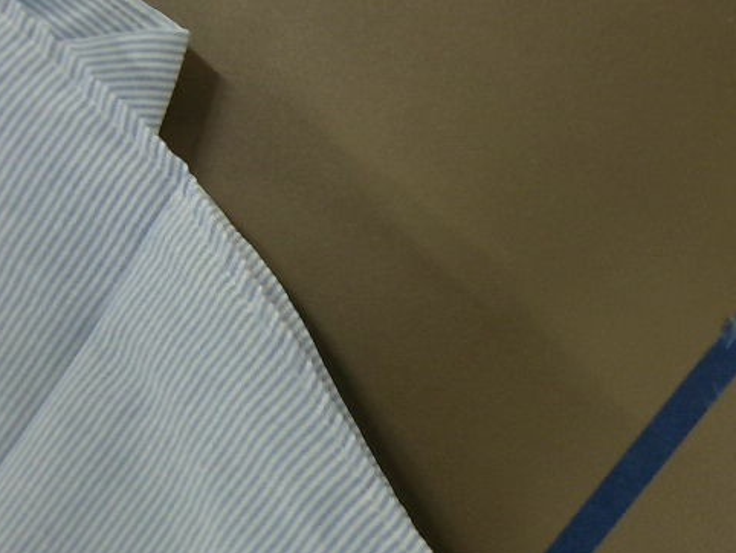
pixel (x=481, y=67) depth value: 201 mm
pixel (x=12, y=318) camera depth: 202 mm
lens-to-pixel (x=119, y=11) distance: 210 mm
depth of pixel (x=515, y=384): 196 mm
